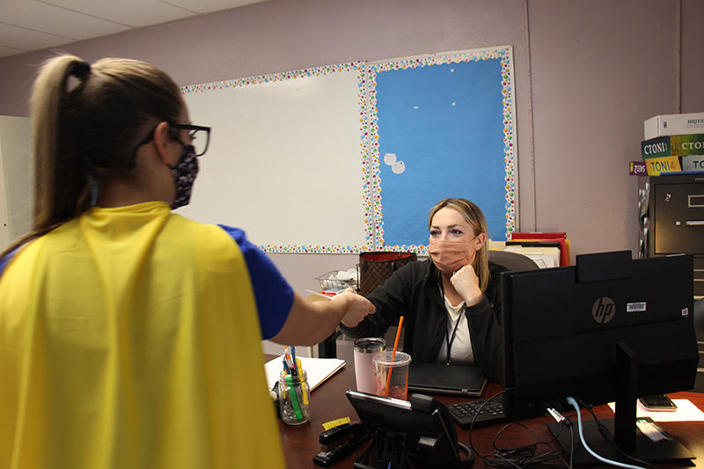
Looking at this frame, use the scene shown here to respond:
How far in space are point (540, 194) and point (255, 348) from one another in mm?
2607

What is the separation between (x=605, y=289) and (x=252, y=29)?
3380 millimetres

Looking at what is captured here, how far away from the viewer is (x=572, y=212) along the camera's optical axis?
9.79 feet

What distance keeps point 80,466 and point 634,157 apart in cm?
307

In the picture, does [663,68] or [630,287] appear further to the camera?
[663,68]

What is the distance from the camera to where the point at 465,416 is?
125 centimetres

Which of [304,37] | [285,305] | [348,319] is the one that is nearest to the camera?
[285,305]

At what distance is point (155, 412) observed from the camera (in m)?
0.77

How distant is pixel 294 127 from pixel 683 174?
8.10 ft

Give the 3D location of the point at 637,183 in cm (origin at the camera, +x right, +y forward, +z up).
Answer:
(167, 285, 30)

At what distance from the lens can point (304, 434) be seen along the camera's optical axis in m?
1.23

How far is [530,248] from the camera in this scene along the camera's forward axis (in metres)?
2.69

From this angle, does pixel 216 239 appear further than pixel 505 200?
No

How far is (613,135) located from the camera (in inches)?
113

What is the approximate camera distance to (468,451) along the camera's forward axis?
1093 mm

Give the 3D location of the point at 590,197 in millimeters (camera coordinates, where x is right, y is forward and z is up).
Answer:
(1446, 2953, 224)

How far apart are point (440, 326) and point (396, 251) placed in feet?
5.16

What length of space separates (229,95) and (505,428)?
3.35m

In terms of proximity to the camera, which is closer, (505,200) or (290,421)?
(290,421)

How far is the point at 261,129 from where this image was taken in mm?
3750

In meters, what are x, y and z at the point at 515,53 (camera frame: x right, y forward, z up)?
(1.01, 3.01, 1.12)

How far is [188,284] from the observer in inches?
30.6

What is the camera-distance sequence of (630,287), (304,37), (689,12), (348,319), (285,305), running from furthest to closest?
(304,37)
(689,12)
(348,319)
(630,287)
(285,305)
